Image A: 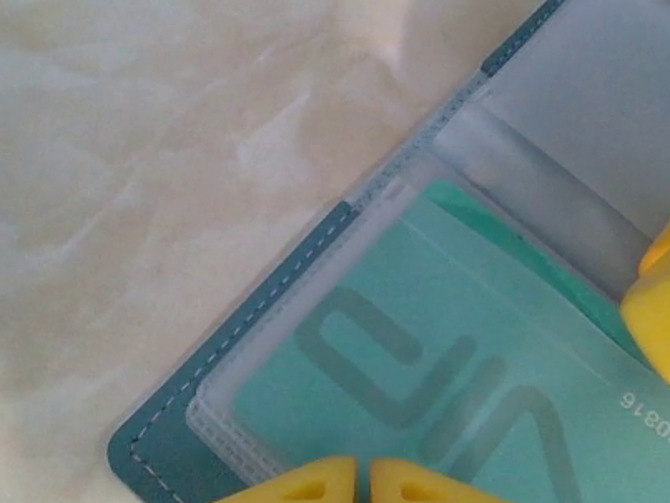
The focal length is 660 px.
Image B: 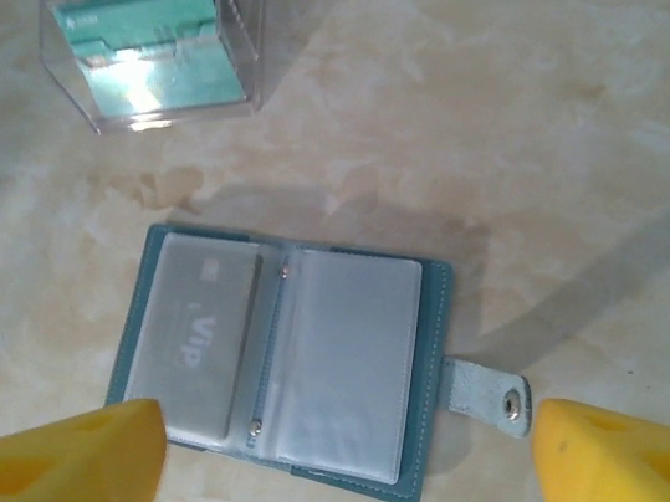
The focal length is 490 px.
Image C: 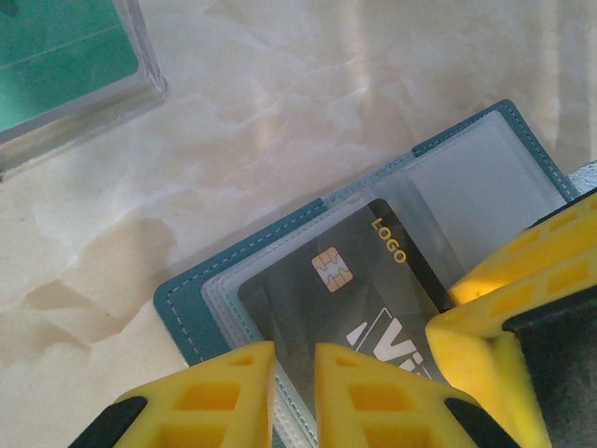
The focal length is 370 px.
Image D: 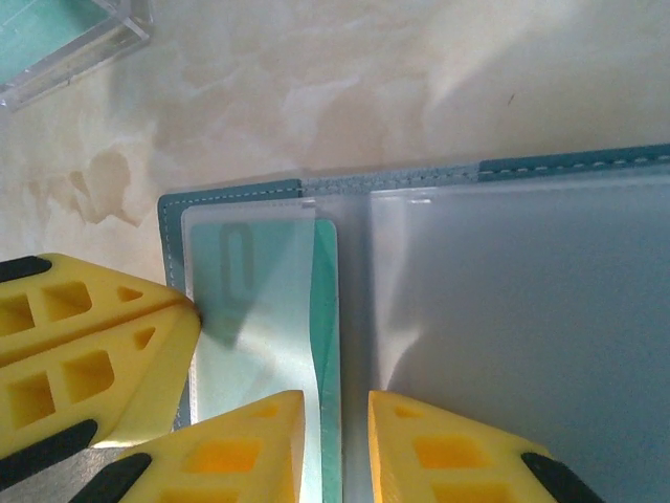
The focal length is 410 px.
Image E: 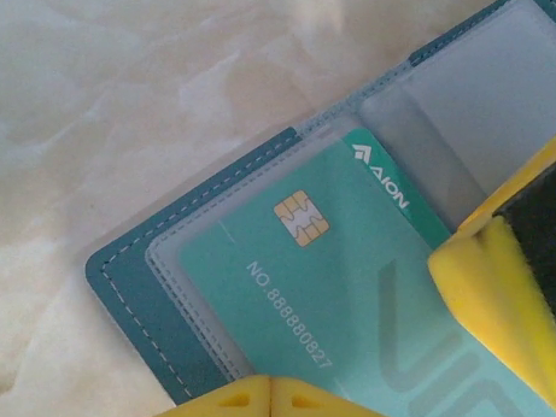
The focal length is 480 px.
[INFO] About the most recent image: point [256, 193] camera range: 11 cm
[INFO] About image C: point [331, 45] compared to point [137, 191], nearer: point [137, 191]
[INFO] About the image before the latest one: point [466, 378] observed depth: 9 cm
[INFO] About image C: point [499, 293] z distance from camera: 8 cm
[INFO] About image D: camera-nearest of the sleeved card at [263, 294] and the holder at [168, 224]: the sleeved card
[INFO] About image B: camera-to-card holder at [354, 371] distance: 22 cm
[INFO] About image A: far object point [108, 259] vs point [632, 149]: point [632, 149]
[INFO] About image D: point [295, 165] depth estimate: 11 cm
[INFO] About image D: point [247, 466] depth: 7 cm
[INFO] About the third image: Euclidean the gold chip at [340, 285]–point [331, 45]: 10 cm
